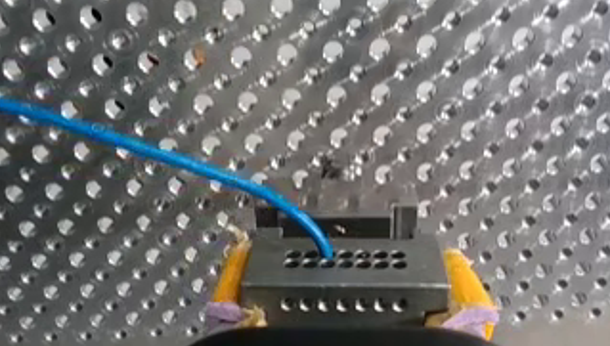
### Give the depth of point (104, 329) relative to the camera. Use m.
Depth: 0.328 m.

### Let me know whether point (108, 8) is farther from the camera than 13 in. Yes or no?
No.

